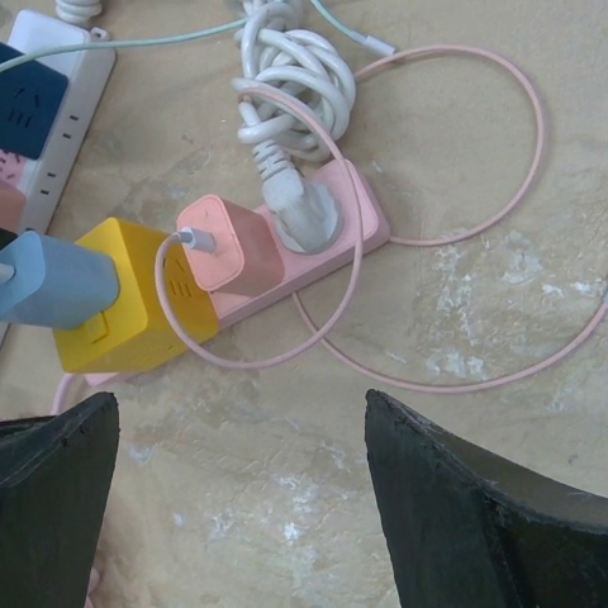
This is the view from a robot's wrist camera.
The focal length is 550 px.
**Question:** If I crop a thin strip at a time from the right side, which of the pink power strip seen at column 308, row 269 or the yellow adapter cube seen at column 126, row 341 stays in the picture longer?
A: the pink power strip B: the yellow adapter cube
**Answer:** B

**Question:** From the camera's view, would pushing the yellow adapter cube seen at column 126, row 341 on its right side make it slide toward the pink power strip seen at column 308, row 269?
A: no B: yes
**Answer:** A

